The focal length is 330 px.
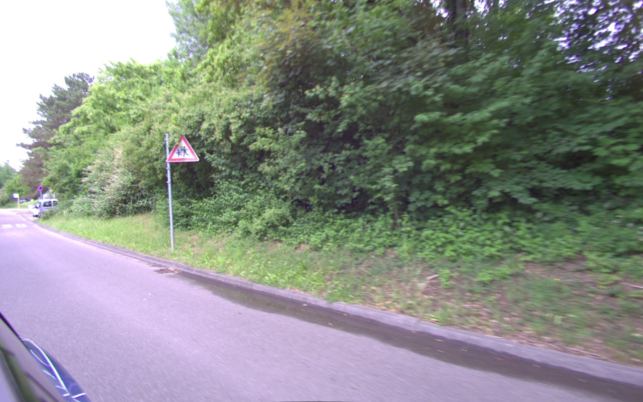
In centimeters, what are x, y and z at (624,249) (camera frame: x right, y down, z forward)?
(374, 59, 406)

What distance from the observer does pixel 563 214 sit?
16.1 ft

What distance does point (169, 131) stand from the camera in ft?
30.1

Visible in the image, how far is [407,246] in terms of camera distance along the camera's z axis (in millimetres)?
5712

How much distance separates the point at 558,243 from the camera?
4.44 m

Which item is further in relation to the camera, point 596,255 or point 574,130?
point 574,130

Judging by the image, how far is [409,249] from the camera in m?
5.39

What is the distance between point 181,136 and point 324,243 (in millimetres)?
5195

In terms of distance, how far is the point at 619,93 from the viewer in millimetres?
5361

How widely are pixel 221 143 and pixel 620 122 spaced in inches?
307

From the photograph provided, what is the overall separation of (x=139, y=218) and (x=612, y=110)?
16.7m

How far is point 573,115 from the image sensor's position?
4954 mm

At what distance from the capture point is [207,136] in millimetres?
8106

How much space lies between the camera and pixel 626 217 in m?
4.39

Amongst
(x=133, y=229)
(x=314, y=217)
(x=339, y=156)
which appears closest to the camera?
(x=339, y=156)

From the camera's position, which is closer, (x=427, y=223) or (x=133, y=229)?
(x=427, y=223)

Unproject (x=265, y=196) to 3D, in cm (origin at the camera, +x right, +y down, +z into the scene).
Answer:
(-128, -9, 826)

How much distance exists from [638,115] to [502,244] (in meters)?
2.62

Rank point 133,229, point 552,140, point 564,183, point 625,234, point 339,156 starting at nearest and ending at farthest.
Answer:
1. point 625,234
2. point 564,183
3. point 552,140
4. point 339,156
5. point 133,229

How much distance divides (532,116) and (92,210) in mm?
21389

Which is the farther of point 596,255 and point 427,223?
point 427,223

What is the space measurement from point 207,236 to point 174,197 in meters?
3.40

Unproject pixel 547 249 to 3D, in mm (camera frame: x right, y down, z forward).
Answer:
(3117, 642, 4504)
